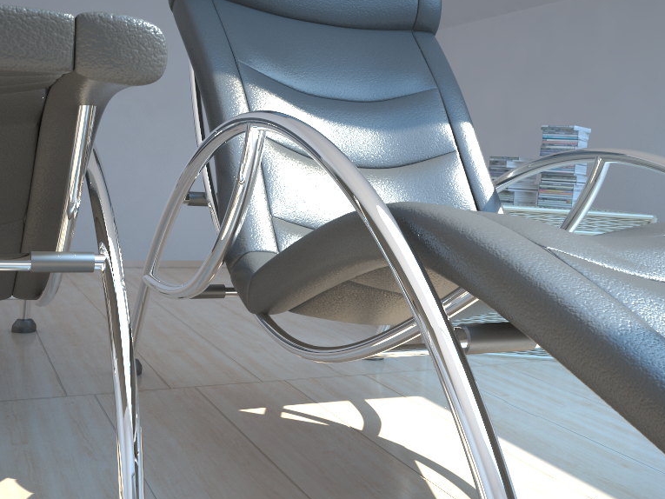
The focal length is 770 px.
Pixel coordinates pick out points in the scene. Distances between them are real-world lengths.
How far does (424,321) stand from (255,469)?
2.77 ft

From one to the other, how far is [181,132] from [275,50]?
100 inches

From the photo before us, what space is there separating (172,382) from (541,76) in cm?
266

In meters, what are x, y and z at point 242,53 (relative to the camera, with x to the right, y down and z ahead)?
(-0.20, -0.44, 1.74)

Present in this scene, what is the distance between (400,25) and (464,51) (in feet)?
8.40

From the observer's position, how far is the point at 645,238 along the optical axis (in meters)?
1.06

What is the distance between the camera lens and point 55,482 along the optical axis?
1396 millimetres

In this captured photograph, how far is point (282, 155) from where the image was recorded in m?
1.63

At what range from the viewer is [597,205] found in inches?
139

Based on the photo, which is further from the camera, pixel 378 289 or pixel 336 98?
pixel 336 98

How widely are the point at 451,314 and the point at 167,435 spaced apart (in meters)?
0.99

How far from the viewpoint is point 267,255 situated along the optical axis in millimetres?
1442

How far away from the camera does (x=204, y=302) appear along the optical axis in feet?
10.8

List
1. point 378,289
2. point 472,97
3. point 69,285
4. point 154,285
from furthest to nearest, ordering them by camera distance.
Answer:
point 472,97
point 69,285
point 154,285
point 378,289

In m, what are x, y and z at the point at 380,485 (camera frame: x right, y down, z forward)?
(0.09, 0.45, 1.45)

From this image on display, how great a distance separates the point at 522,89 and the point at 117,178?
2187 millimetres

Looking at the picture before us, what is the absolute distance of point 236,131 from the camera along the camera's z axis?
51.6 inches

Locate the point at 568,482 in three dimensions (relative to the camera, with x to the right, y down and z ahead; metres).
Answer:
(0.47, 0.46, 1.50)

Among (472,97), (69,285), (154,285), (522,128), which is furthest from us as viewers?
(472,97)

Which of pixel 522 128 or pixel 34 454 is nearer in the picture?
pixel 34 454

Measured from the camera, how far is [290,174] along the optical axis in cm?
161

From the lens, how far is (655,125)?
3.23 metres

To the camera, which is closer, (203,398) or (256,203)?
(256,203)
